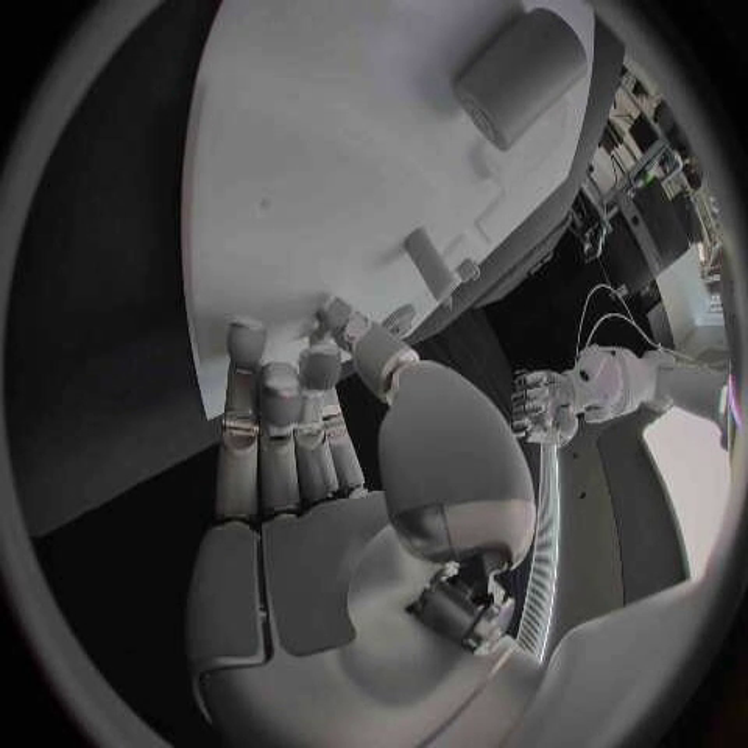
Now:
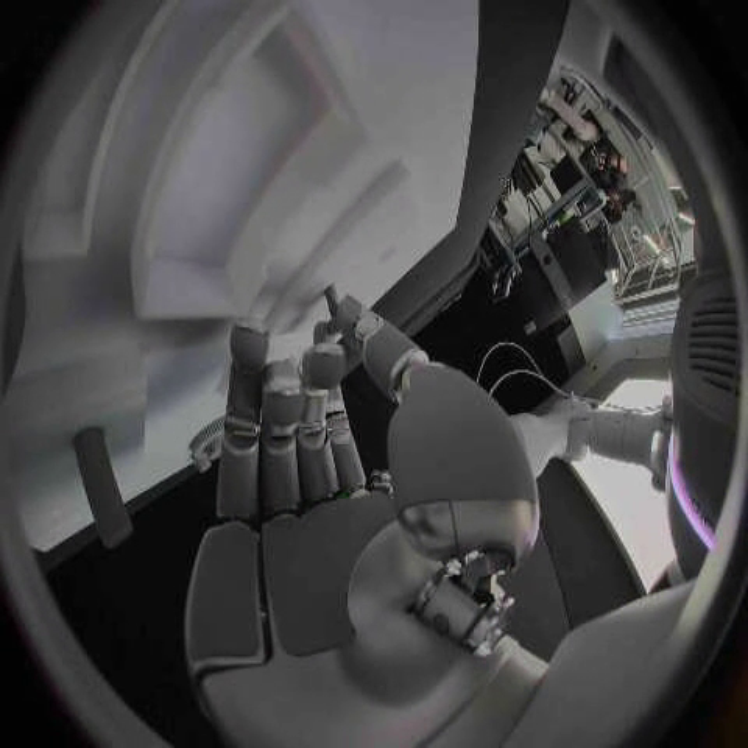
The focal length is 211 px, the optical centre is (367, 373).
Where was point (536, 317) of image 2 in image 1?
[627, 281]
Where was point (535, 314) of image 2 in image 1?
[625, 279]
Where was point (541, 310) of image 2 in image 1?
[631, 275]
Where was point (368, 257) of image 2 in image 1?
[527, 191]
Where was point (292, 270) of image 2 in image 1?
[505, 186]
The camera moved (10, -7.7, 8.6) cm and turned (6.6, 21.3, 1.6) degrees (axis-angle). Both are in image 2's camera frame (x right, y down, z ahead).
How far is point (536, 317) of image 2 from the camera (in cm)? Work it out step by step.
Same point in image 1: (627, 281)
Lens distortion: too large to triangulate
Estimated depth ≈ 98.3 cm
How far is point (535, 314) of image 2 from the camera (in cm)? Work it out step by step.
Same point in image 1: (625, 279)
Lens distortion: too large to triangulate
Estimated depth ≈ 98.5 cm
